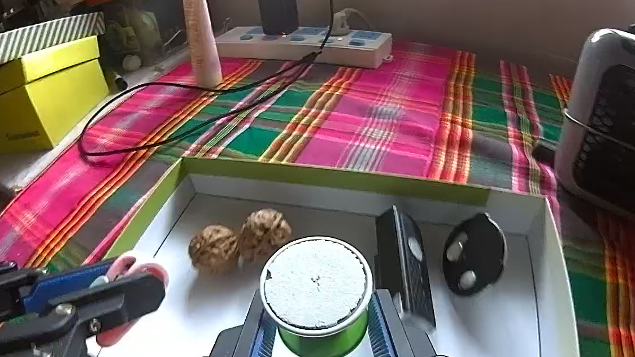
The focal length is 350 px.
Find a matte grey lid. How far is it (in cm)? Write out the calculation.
Position in the image: (317, 305)
Edge pixels: (262, 284), (366, 284)
Size in the image = 366 - 262 = 104 px
Real size: about 3.1 cm
Depth = focal length * real size / size in the image = 350 * 3.1 / 104 = 10.4 cm
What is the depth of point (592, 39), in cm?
15.6
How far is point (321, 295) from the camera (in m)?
0.099
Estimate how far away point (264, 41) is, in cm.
42.4
